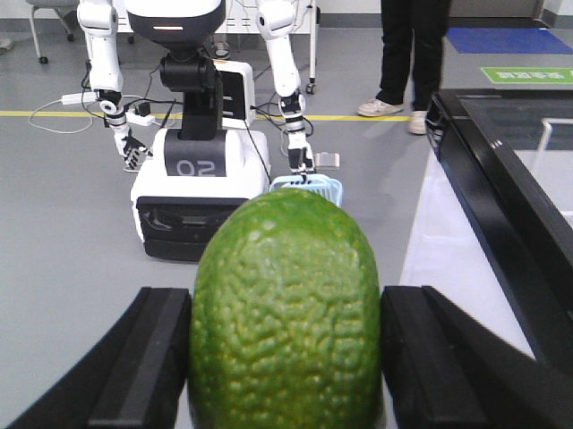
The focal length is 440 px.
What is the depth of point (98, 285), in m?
1.598
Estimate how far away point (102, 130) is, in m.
2.505
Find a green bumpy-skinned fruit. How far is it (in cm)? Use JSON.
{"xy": [285, 353], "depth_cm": 9.8}
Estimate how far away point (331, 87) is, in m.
2.973
